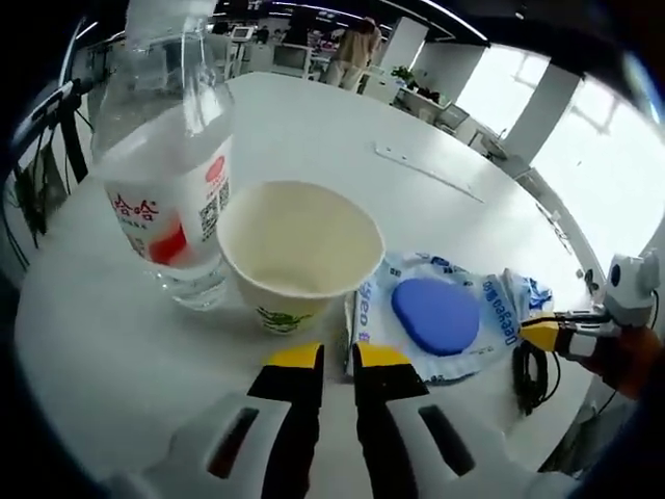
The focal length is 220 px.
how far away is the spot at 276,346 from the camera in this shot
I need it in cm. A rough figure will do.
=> 13
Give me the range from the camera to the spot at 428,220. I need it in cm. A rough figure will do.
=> 28
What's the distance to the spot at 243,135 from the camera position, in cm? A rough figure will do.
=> 28
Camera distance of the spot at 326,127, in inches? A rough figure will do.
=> 15
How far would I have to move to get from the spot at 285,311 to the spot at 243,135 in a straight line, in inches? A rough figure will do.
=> 12
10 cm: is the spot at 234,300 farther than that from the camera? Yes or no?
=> Yes.
